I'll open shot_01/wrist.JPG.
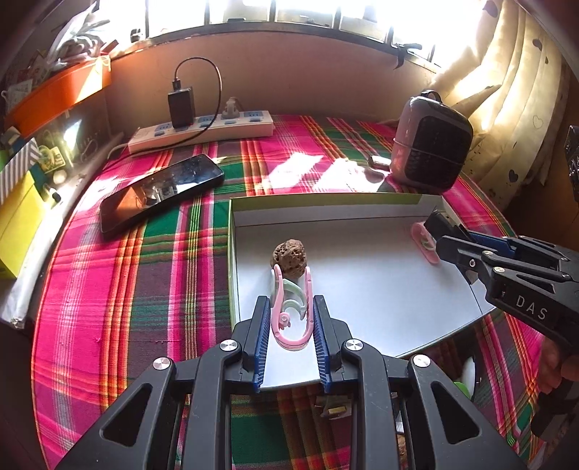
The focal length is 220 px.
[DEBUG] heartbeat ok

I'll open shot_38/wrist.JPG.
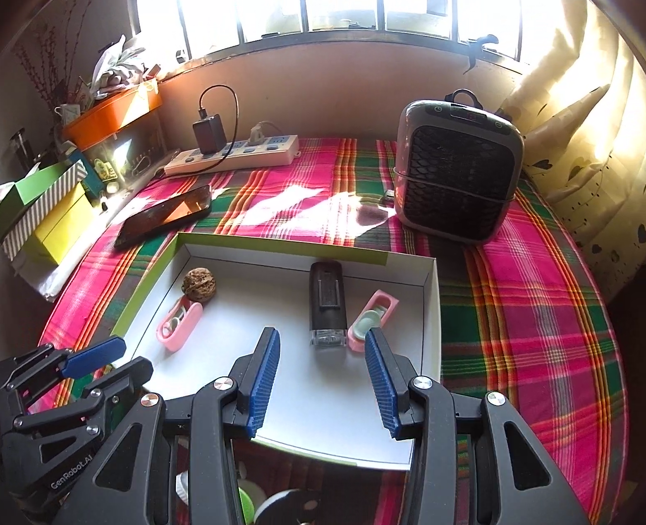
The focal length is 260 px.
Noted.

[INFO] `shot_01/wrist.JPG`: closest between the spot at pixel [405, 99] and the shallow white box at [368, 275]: the shallow white box at [368, 275]
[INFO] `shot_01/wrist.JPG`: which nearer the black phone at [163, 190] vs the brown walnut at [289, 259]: the brown walnut
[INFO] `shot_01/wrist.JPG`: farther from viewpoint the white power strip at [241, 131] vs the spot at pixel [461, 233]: the white power strip at [241, 131]
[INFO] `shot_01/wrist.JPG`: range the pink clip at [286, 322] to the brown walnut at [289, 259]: 5.4 cm
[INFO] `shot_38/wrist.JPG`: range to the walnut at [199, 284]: 19.3 cm
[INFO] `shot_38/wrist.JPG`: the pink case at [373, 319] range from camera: 16.4 cm
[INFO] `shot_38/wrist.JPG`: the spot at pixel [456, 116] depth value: 15.8 cm
